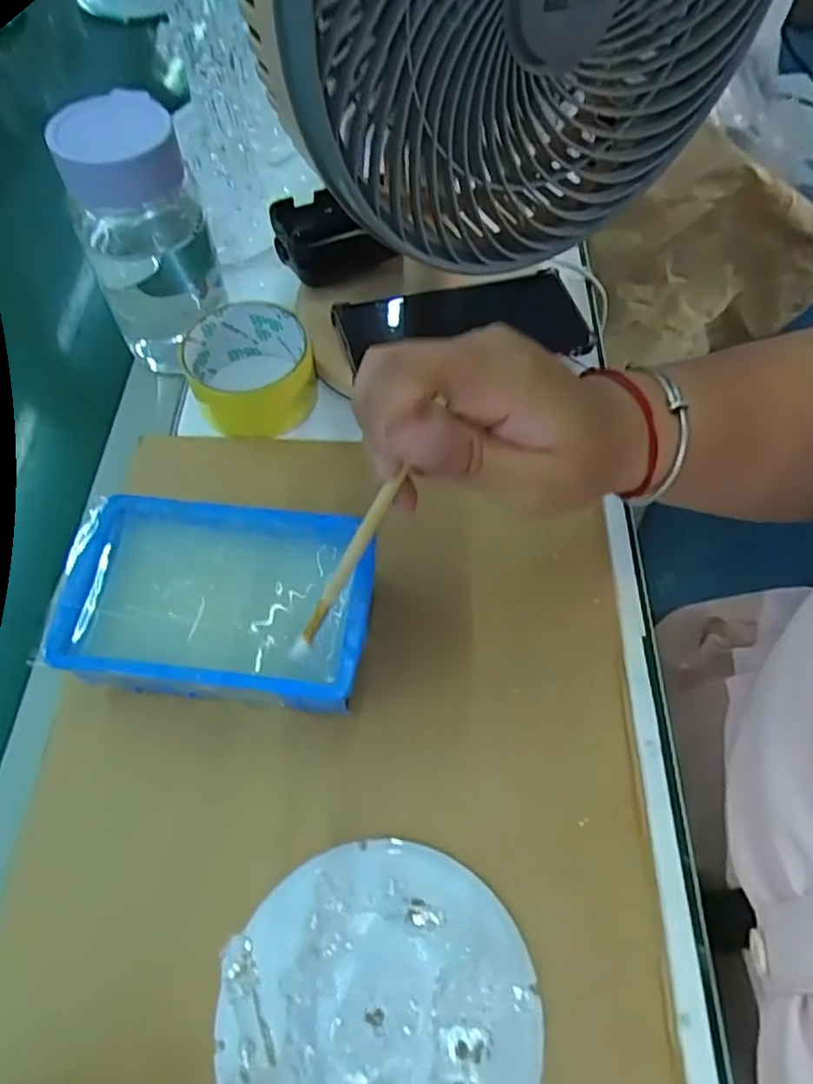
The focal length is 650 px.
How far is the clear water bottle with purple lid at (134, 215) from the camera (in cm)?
41.7
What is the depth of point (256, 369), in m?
0.41
